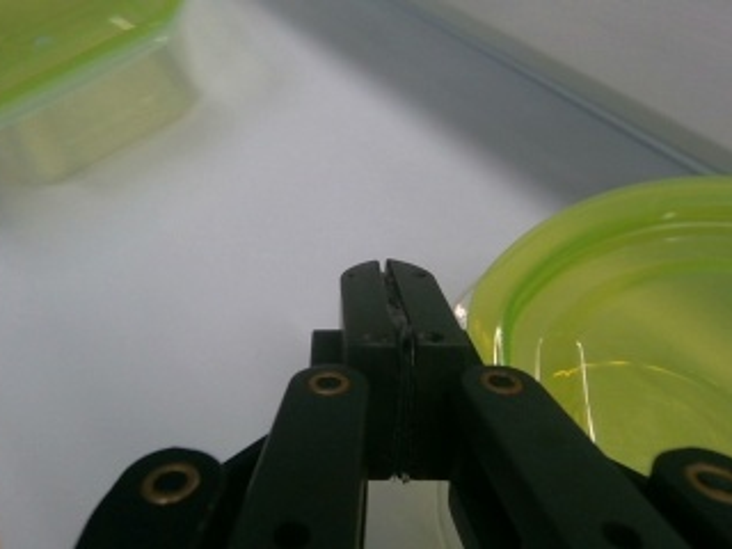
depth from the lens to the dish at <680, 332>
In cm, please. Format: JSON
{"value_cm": 14.2}
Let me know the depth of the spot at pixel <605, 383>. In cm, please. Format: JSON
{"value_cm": 13.7}
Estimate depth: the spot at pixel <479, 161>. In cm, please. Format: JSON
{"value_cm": 19.2}
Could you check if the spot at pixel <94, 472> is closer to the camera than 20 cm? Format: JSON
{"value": true}
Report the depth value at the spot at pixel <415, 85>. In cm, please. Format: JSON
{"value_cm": 21.4}
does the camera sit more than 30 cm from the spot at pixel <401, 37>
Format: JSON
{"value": false}
